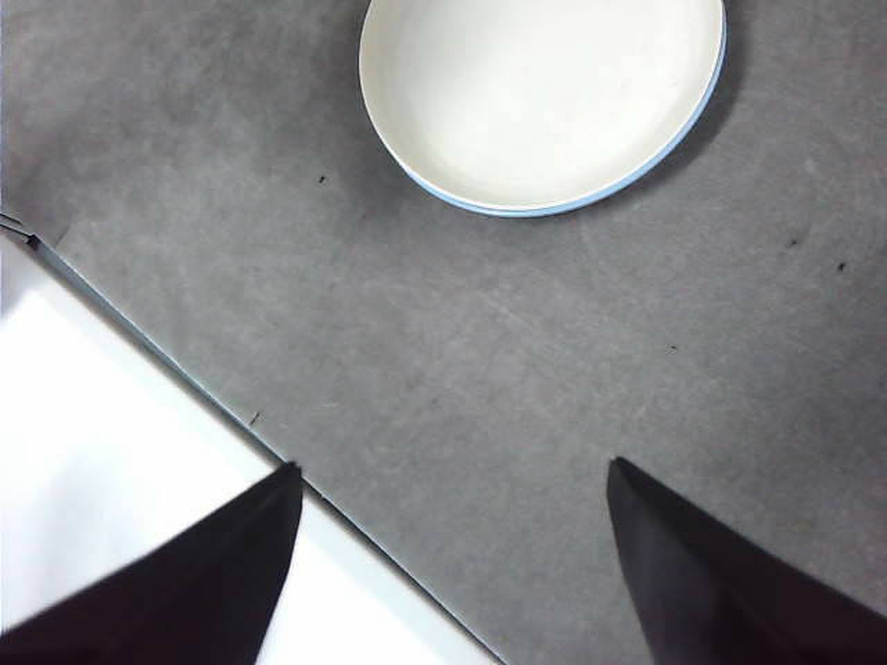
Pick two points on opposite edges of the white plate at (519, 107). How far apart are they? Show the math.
True size ≈ 18.6 cm
Edge pixels: (367, 108), (701, 108)
Apparent size = 701 − 367 = 334 px
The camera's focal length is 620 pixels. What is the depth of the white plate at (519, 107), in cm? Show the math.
Distance from the camera = focal length × true size / apparent size = 620 × 18.6 / 334 = 34.5 cm
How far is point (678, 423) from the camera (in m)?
0.309
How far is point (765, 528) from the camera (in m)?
0.290
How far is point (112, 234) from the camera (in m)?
0.443
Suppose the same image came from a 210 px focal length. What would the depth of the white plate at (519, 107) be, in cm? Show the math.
Distance from the camera = focal length × true size / apparent size = 210 × 18.6 / 334 = 11.7 cm
